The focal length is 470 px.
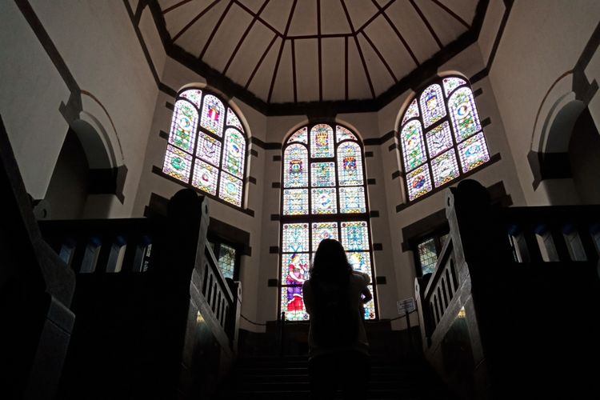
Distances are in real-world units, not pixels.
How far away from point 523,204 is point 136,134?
6988 millimetres

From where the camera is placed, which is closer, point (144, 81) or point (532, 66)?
point (532, 66)

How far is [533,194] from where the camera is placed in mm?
7742

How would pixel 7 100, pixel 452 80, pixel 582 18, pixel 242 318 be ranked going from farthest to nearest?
pixel 452 80 > pixel 242 318 > pixel 582 18 > pixel 7 100

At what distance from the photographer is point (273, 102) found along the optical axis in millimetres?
11984

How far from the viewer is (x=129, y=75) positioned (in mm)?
8383

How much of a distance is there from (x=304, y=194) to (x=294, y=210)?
0.51m

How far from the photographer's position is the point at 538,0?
7.38m

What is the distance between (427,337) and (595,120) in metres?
3.58

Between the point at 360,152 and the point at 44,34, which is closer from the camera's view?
the point at 44,34

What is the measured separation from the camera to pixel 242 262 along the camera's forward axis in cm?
947

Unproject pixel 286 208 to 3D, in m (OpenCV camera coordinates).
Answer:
(-0.32, 0.19, 10.59)

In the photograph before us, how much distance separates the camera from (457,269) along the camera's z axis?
12.1ft

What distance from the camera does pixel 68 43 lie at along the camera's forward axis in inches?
252

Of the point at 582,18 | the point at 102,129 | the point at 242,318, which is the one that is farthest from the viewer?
the point at 242,318

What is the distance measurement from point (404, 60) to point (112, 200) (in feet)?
24.1

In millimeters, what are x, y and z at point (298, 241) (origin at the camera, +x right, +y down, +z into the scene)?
(-26, 891, 10133)

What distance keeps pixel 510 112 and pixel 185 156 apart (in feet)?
20.9

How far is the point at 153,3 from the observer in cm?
945

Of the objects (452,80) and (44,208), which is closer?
(44,208)

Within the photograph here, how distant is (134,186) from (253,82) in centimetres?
452

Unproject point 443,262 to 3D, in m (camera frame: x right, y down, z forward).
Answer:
(1.32, 0.57, 4.31)

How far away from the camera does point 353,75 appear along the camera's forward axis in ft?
38.2
